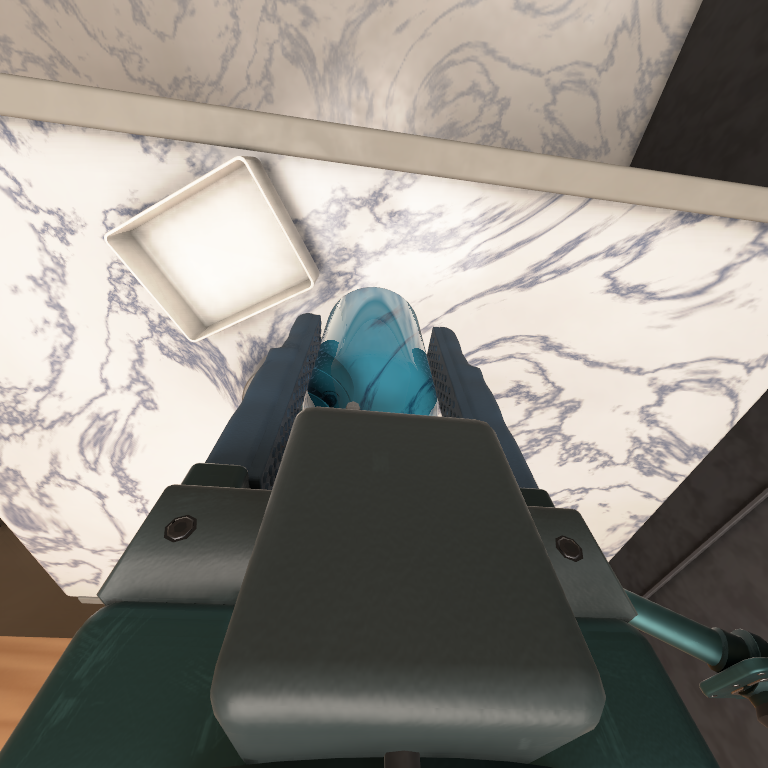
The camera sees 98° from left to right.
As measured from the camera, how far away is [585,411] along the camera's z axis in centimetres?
51.7

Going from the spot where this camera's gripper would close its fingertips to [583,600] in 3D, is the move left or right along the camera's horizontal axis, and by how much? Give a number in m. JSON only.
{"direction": "right", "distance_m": 0.036}

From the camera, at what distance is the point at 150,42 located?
2.732 ft

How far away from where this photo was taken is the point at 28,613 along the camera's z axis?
1.313 metres

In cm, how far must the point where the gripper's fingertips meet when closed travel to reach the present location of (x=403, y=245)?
25.1

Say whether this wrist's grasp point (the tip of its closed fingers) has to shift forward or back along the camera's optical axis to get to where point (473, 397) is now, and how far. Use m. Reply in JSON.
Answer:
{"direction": "back", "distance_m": 0.053}

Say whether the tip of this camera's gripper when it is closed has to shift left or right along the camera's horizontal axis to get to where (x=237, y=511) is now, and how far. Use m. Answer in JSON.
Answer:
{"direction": "left", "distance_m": 0.022}

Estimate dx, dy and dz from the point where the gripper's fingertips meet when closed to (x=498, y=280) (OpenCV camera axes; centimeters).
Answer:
(14.3, -10.1, 23.5)

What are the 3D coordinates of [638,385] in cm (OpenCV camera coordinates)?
(37.7, 0.2, 49.1)

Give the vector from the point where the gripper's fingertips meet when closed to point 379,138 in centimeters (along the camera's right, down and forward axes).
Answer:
(0.0, -20.0, 13.6)

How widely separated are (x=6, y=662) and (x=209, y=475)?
1193 mm

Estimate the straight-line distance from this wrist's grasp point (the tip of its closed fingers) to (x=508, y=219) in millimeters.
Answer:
289

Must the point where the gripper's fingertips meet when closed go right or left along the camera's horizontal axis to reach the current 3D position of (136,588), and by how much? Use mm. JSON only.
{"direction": "left", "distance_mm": 31}

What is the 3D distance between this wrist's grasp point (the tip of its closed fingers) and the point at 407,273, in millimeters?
255

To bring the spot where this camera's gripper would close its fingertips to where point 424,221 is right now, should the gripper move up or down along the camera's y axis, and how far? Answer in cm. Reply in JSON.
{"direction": "up", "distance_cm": 15.4}

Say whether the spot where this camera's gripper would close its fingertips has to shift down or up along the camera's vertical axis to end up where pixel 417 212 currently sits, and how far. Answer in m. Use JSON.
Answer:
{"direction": "up", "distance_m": 0.162}

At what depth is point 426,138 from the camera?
305 millimetres

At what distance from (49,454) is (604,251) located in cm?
87.3

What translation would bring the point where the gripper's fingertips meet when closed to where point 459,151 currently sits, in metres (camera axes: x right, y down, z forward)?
(0.075, -0.193, 0.142)

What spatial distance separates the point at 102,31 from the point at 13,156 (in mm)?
880
